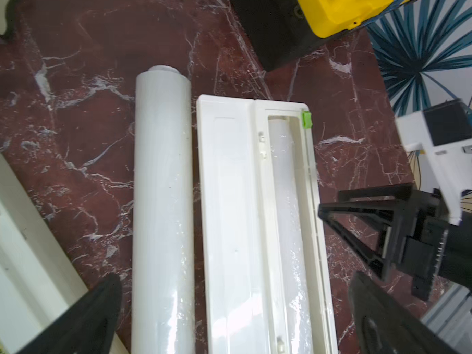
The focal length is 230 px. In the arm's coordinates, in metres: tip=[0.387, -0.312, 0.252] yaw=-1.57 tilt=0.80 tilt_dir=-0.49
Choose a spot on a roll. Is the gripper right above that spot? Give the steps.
Roll: at (163, 226)
Spot straight below the gripper: (165, 235)
Error right in the picture ≈ -0.003 m
Error up in the picture ≈ 0.008 m
Picture right, in the arm's axes = (cos(yaw), sin(yaw)) = (cos(-1.57), sin(-1.57)) = (0.001, -1.000)
Picture up, in the arm's axes = (-sin(yaw), cos(yaw)) = (1.000, 0.001)
Move = error right × picture right + error up × picture up = -0.003 × (0.001, -1.000) + 0.008 × (1.000, 0.001) = (0.008, 0.003) m
New position = tip + move = (0.387, -0.312) + (0.008, 0.003) = (0.395, -0.309) m
Distance to move = √(0.008² + 0.003²) = 0.009 m
Lined up (within 0.02 m)? 0.009 < 0.02, so yes
